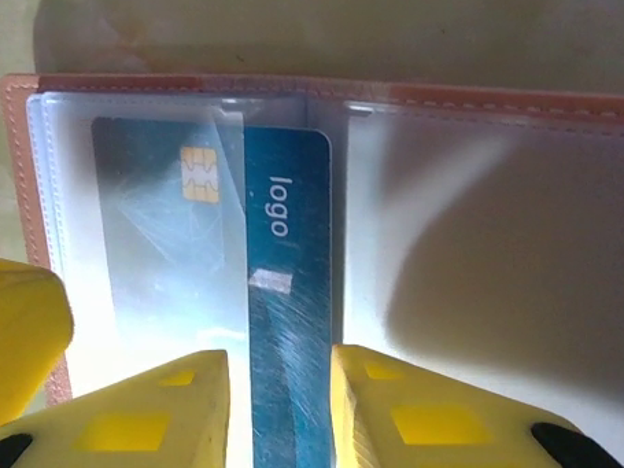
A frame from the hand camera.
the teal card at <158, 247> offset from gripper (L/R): left: 1 inch
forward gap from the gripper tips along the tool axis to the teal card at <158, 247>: 1 inch
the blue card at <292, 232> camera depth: 4 inches
